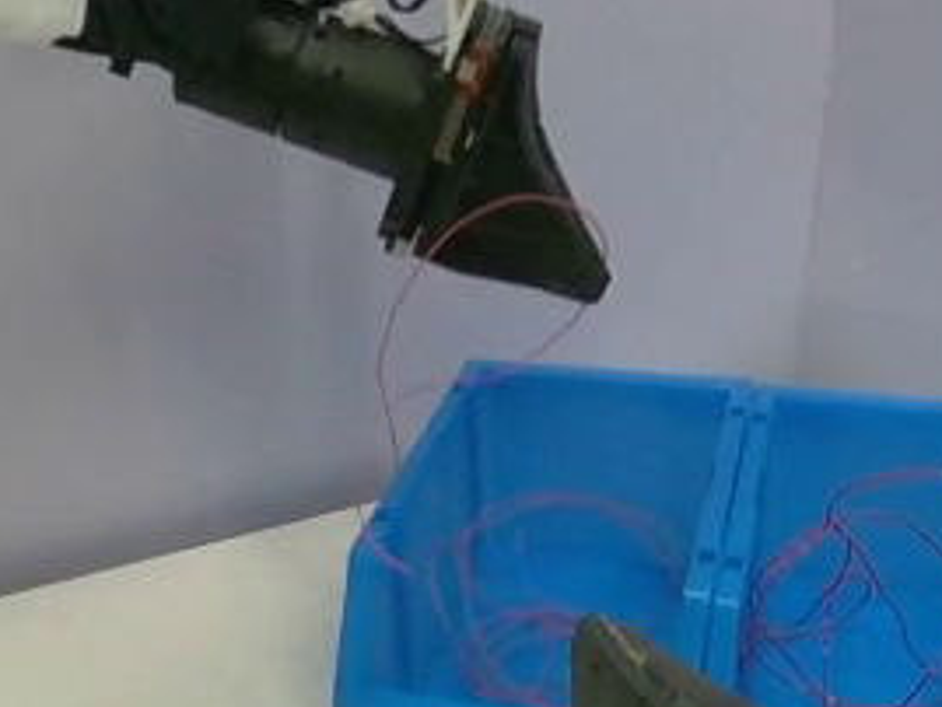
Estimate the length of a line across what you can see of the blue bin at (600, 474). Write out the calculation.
Physical span ~ 15.4 cm
Edges: (353, 558), (721, 604)
Span in the image = sqrt((721 - 353)**2 + (604 - 558)**2) = 371 px
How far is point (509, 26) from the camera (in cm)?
54.8
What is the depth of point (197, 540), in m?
0.855
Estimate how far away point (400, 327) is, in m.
0.835
